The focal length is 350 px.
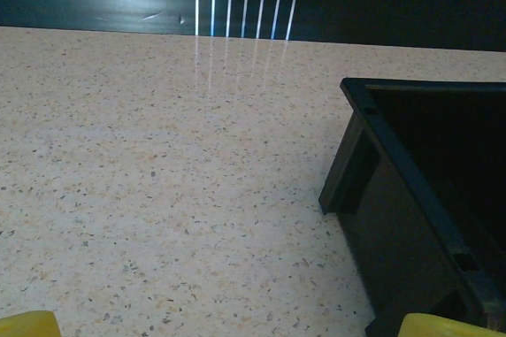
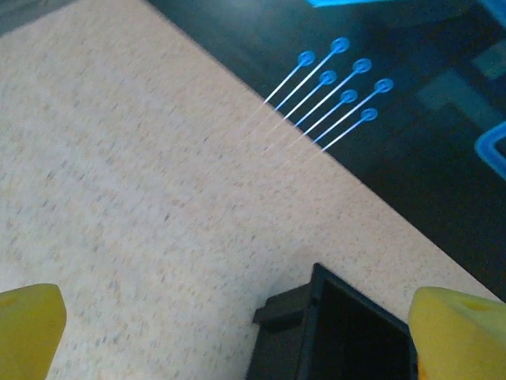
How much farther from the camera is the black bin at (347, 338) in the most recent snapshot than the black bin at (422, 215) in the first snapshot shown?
20.3cm.

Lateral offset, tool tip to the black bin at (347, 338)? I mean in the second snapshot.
10.7cm to the right.

